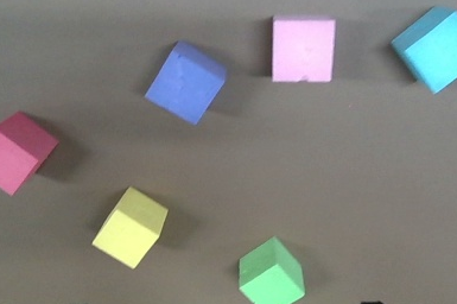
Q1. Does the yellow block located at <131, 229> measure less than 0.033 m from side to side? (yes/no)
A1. No

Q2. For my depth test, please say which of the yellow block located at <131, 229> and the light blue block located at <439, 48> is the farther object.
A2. yellow block

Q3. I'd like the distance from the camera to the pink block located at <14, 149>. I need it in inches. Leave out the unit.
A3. 19.6

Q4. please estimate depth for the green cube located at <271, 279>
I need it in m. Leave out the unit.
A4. 0.561

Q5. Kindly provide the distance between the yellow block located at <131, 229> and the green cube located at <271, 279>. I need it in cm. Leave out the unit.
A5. 17.9

